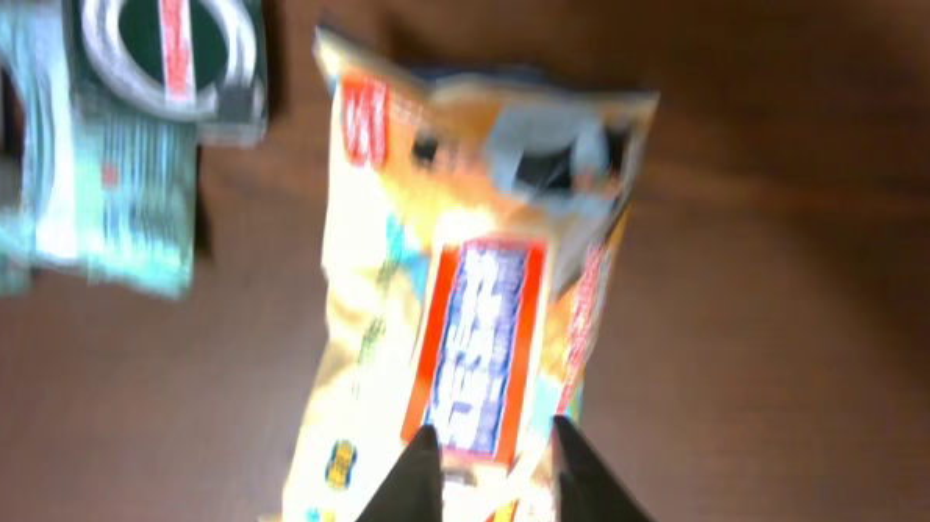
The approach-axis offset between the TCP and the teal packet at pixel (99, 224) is 10.7 cm.
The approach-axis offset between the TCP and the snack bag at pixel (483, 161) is 10.8 cm.
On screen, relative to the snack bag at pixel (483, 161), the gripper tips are lower.
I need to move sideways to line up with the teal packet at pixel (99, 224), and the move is 14.4 cm to the left.
